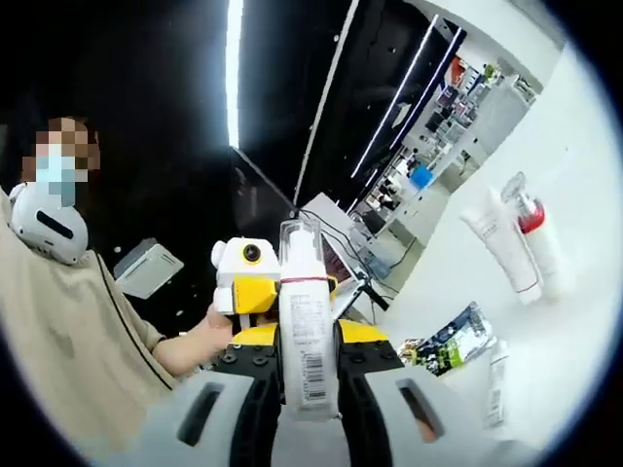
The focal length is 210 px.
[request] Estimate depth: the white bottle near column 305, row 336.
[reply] It's about 10 cm away.
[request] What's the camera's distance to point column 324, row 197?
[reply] Approximately 522 cm.
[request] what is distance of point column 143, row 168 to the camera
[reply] About 146 cm from the camera.
